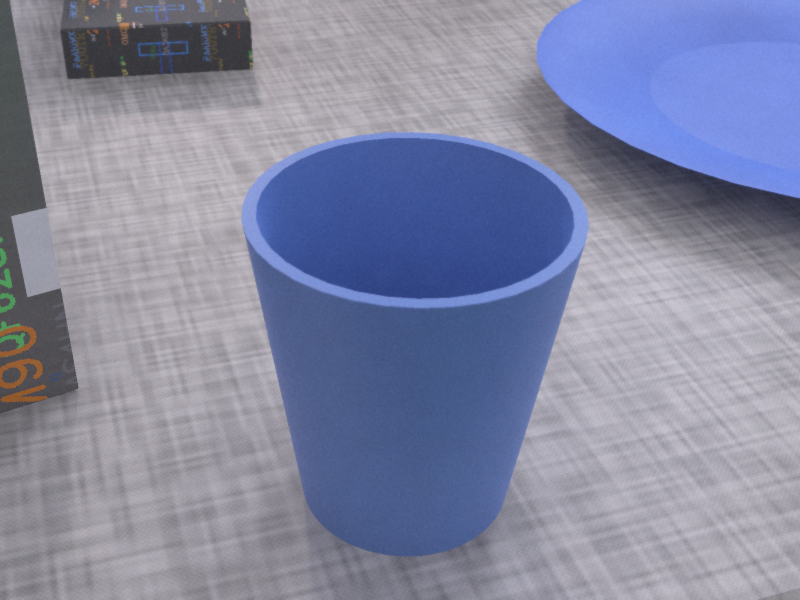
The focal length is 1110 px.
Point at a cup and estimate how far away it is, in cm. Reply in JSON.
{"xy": [410, 371], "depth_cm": 21.6}
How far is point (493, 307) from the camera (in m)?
0.209
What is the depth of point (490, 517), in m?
0.264
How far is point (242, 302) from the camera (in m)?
0.342
